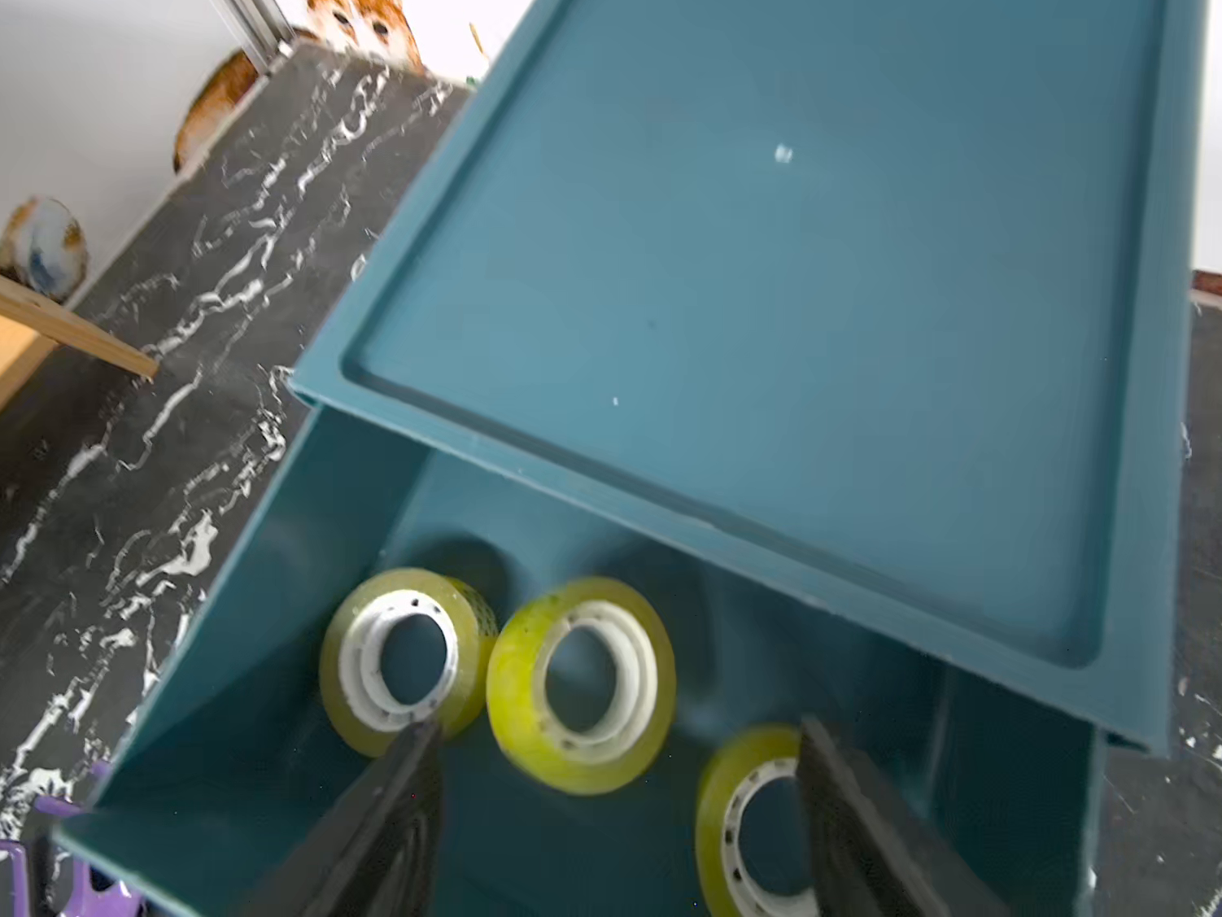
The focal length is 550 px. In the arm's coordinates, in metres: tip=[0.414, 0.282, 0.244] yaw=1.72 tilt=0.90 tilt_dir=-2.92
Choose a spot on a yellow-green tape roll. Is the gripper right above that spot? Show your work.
Yellow-green tape roll: at (588, 762)
Where the gripper would land: (642, 735)
Gap right in the picture ≈ -0.013 m
Gap up in the picture ≈ -0.005 m
Picture right, in the arm's axes = (cos(yaw), sin(yaw)) = (cos(1.72), sin(1.72)) = (-0.149, 0.989)
Picture up, in the arm's axes = (-sin(yaw), cos(yaw)) = (-0.989, -0.149)
Move = gap right * picture right + gap up * picture up = -0.013 * (-0.149, 0.989) + (-0.005) * (-0.989, -0.149) = (0.007, -0.012) m
Goal = tip + move = (0.414, 0.282) + (0.007, -0.012) = (0.421, 0.270) m
Distance to move = sqrt(0.007^2 + (-0.012)^2) = 0.014 m
Lined up (within 0.02 m)? 0.014 < 0.02, so yes
